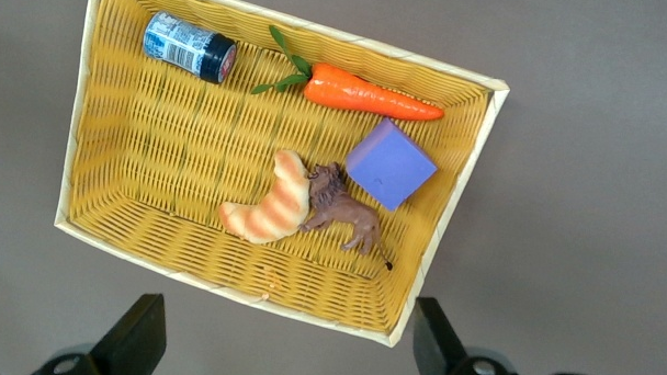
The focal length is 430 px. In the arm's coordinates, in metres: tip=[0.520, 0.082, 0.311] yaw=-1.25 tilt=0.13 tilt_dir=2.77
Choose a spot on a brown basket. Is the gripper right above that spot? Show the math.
Brown basket: pixel (167, 145)
Going straight down, the gripper lands at: (333, 145)
Error right in the picture ≈ -0.188 m
Error up in the picture ≈ -0.001 m
Picture right, in the arm's axes = (cos(yaw), sin(yaw)) = (cos(-1.25), sin(-1.25)) = (0.315, -0.949)
Picture up, in the arm's axes = (-sin(yaw), cos(yaw)) = (0.949, 0.315)
Move = error right × picture right + error up × picture up = -0.188 × (0.315, -0.949) + (-0.001) × (0.949, 0.315) = (-0.060, 0.178) m
Target = tip + move = (0.520, 0.082) + (-0.060, 0.178) = (0.460, 0.260) m
Distance to move = √((-0.060)² + 0.178²) = 0.188 m
Lined up (within 0.02 m)? 0.188 ≥ 0.02, so no
